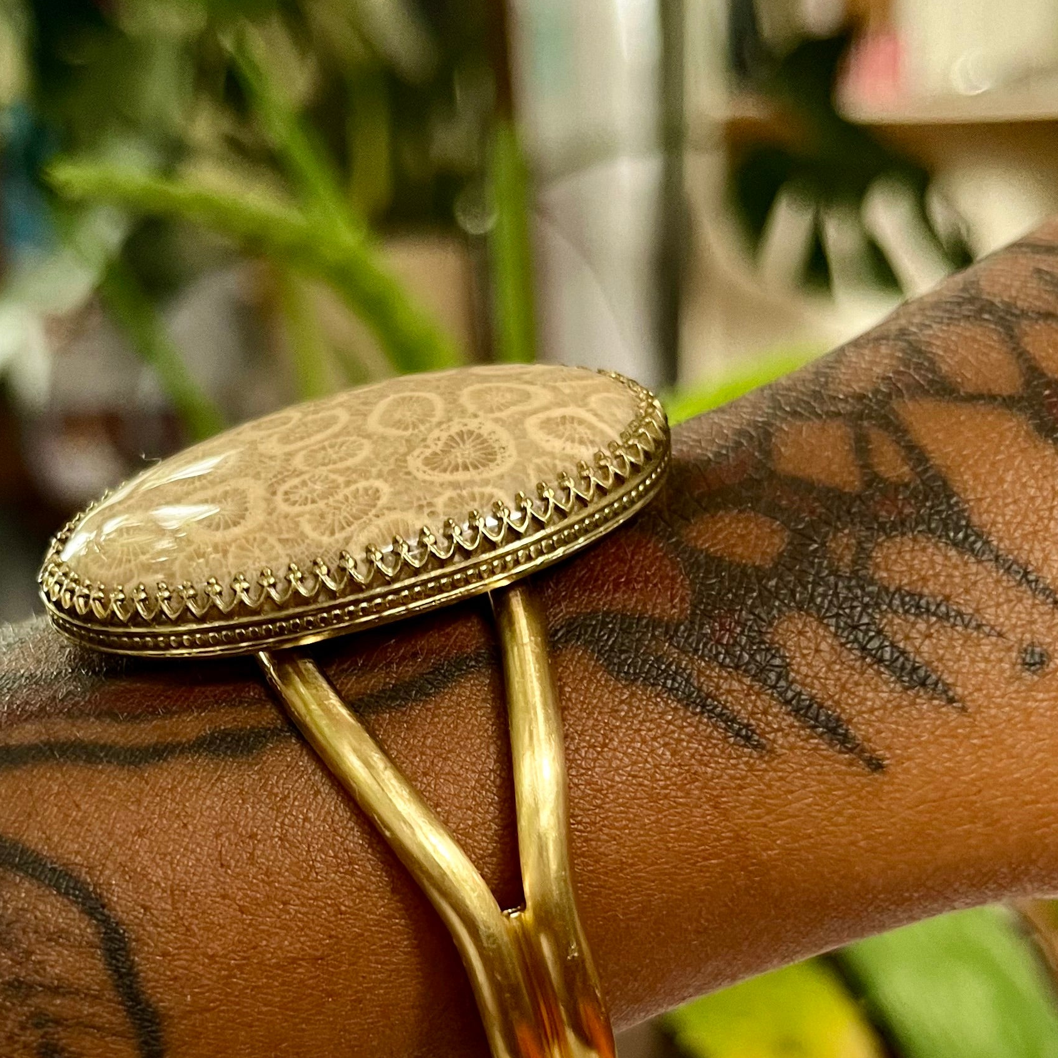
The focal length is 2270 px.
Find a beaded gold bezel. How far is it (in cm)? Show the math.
Pixel: (373, 575)
Edge pixels: (69, 635), (666, 473)
Size in pixels = sqrt((666 - 69)^2 + (635 - 473)^2) = 619 px
Actual size: about 4.8 cm
Depth = focal length * actual size / size in pixels = 2270 * 4.8 / 619 = 17.6 cm
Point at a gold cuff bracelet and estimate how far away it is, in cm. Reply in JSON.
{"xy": [398, 557], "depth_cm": 17.5}
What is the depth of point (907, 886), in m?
0.186
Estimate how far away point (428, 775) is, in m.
0.175
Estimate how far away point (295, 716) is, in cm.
17.5
